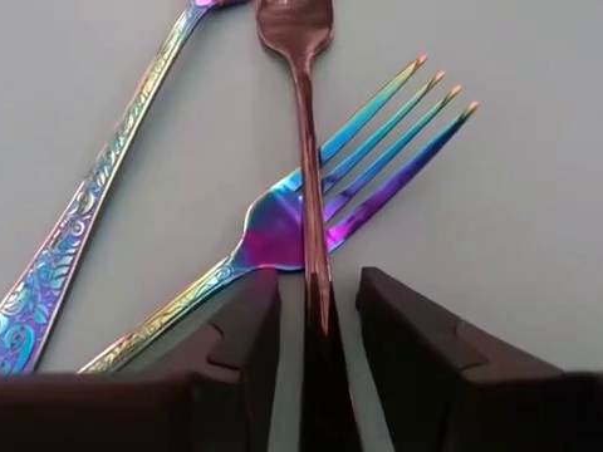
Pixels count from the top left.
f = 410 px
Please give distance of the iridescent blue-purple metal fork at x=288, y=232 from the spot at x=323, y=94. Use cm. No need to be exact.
5 centimetres.
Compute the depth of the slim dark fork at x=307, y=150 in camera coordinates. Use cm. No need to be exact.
11 centimetres.
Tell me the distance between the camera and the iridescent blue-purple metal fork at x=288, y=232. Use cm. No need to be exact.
11 centimetres.
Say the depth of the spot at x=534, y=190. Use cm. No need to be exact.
12 centimetres.
